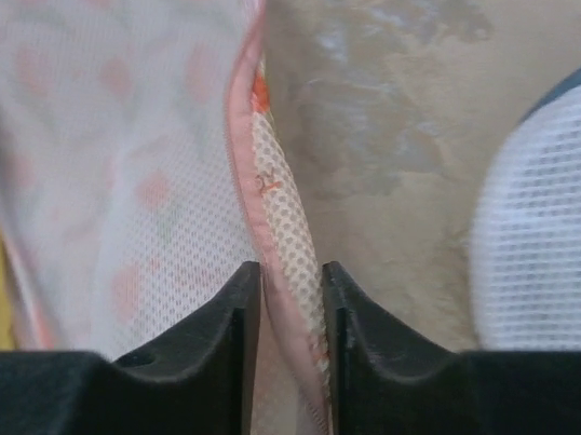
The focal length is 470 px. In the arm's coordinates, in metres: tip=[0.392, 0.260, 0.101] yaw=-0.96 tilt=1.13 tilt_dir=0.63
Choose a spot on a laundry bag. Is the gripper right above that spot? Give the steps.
Laundry bag: pixel (97, 50)
Spot straight below the gripper: (291, 270)
Error right in the picture ≈ -0.102 m
Error up in the picture ≈ 0.121 m
Picture right, in the arm's axes = (cos(yaw), sin(yaw)) = (cos(-0.96), sin(-0.96)) = (0.574, -0.819)
Picture up, in the arm's axes = (-sin(yaw), cos(yaw)) = (0.819, 0.574)
Move = error right × picture right + error up × picture up = -0.102 × (0.574, -0.819) + 0.121 × (0.819, 0.574) = (0.041, 0.153) m
New position = tip + move = (0.392, 0.260) + (0.041, 0.153) = (0.433, 0.413) m
Length of the move = √(0.041² + 0.153²) = 0.158 m
Lined up (within 0.02 m)? 0.158 ≥ 0.02, so no
